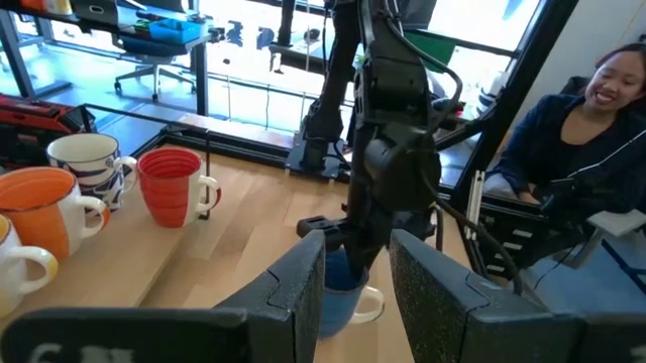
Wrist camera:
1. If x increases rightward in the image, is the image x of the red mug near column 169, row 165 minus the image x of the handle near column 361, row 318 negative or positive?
negative
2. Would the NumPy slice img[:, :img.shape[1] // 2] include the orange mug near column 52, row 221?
yes
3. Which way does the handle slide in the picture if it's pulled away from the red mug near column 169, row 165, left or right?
right
